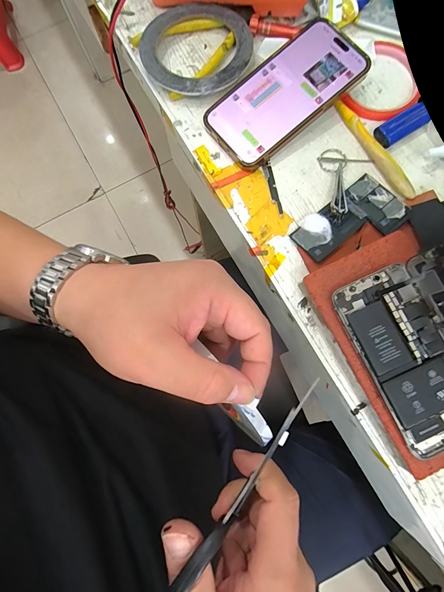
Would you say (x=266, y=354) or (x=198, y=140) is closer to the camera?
(x=266, y=354)

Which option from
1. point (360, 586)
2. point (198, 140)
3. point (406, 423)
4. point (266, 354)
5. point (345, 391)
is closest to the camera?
point (266, 354)

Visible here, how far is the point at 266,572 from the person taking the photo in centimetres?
16.6

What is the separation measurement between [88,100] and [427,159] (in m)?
1.383

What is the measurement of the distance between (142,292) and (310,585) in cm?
19.9

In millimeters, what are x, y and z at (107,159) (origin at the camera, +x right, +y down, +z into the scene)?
(-467, -553, 1238)

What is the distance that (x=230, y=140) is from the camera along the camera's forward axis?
31.0 centimetres

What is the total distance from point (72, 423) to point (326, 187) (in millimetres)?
307

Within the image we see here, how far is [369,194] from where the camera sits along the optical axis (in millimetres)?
299

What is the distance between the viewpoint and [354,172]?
0.314 m

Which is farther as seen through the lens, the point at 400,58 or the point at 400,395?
the point at 400,58

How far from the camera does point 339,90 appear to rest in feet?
0.985

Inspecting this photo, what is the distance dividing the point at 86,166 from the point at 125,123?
0.742ft

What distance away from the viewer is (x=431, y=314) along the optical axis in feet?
0.806

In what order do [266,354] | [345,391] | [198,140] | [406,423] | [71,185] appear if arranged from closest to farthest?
[266,354]
[406,423]
[345,391]
[198,140]
[71,185]

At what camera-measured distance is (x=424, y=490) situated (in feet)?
0.842

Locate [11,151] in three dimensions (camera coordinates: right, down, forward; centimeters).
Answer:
(-88.0, -60.4, 127.4)

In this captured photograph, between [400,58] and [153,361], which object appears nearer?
[153,361]

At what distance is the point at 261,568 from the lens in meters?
0.168

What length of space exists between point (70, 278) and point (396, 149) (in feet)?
1.095

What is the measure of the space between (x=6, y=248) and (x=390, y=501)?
19.64 inches

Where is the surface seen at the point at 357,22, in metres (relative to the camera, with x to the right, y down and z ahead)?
(0.152, -0.308, 0.343)

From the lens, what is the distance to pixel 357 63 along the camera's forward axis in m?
0.302
